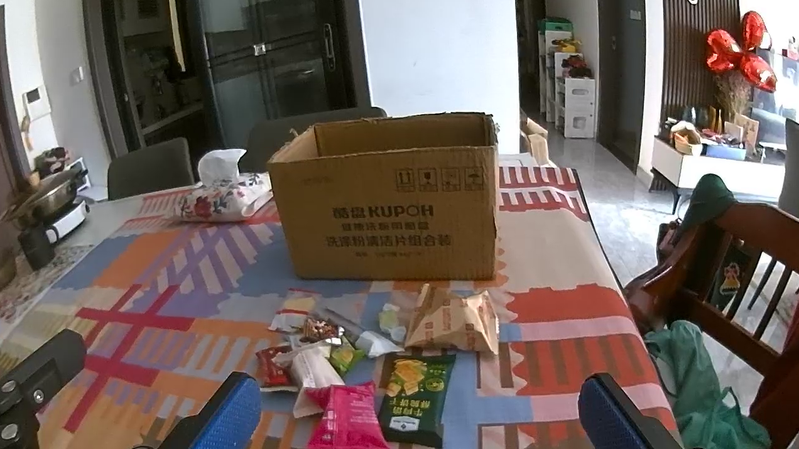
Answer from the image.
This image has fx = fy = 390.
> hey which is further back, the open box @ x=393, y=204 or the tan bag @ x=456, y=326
open box
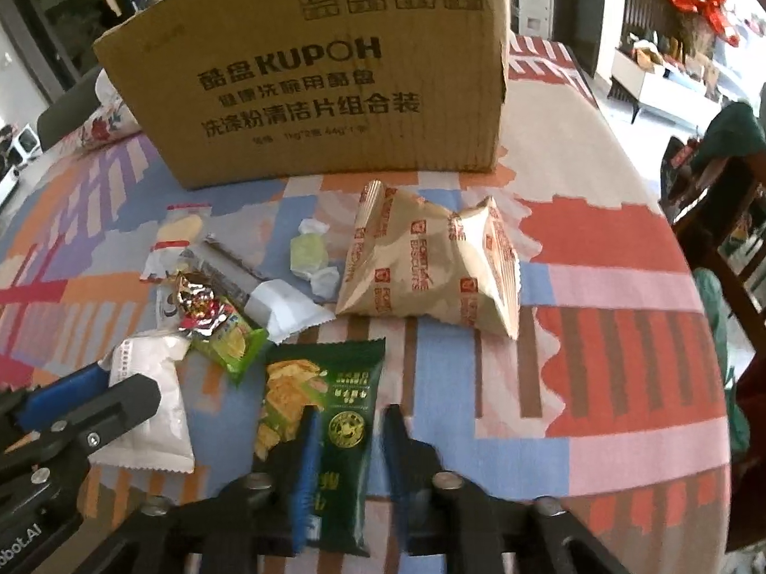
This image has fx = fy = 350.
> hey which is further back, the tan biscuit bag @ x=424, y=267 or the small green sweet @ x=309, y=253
small green sweet
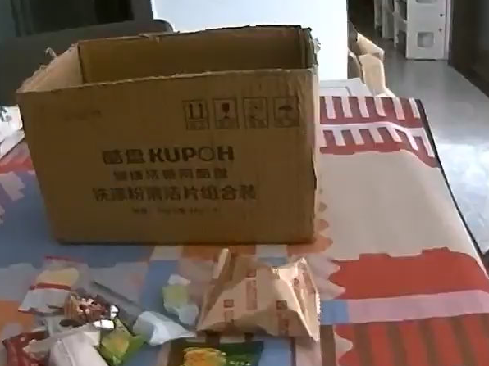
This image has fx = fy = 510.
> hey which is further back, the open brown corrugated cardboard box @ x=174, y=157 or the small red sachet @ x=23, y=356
open brown corrugated cardboard box
